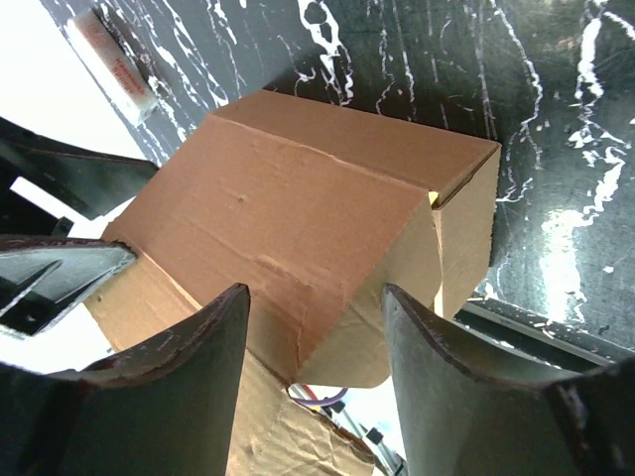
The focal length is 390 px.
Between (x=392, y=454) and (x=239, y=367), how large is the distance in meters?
0.815

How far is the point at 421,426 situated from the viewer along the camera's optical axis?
3.75 inches

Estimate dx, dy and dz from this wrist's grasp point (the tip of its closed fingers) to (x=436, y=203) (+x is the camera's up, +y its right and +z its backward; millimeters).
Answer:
(35, 47, -5)

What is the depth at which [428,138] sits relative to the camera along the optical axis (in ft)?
0.602

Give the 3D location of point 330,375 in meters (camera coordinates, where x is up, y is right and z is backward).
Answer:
(-0.051, 0.004, -0.149)

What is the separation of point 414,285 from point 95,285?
0.171 meters

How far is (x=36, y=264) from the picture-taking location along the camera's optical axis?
0.196 meters

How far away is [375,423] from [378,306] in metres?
0.711

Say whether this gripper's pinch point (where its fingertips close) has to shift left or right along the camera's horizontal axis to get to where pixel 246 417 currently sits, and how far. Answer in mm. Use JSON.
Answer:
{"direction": "left", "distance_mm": 26}

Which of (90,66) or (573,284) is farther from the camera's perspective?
(90,66)

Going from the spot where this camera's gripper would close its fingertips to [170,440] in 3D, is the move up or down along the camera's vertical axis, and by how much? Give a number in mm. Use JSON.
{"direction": "down", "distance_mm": 17}

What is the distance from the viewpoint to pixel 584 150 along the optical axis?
0.151 meters

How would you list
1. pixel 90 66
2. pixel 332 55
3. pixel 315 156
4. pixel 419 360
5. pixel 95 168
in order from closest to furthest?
pixel 419 360, pixel 315 156, pixel 332 55, pixel 95 168, pixel 90 66

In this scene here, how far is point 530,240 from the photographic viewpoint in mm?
199

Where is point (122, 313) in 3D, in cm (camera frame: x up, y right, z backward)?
(-3.8, -10.5, -20.4)

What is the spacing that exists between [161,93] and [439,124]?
351mm

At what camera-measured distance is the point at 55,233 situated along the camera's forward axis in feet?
0.860

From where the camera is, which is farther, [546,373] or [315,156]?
[315,156]

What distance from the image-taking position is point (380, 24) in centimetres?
17.9

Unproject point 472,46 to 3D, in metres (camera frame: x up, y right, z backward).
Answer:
(0.079, 0.061, -0.156)

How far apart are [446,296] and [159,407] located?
16.8cm

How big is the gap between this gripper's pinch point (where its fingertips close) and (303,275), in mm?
11

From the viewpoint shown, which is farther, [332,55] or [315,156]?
[332,55]

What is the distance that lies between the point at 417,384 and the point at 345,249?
0.214 feet

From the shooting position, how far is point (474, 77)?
0.537ft

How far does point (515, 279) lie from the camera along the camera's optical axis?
22.5 cm

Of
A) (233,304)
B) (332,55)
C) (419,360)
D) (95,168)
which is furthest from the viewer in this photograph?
(95,168)
